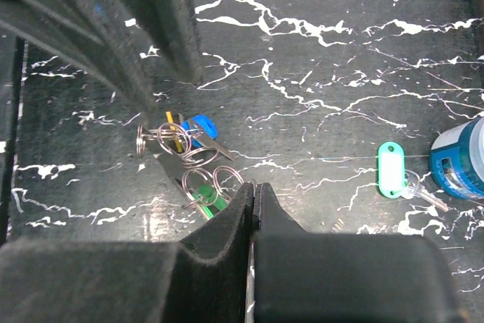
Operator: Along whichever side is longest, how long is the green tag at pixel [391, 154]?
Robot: about 4.9 cm
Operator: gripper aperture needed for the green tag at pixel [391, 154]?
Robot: about 2.2 cm
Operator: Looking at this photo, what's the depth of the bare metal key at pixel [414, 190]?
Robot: about 26.9 cm
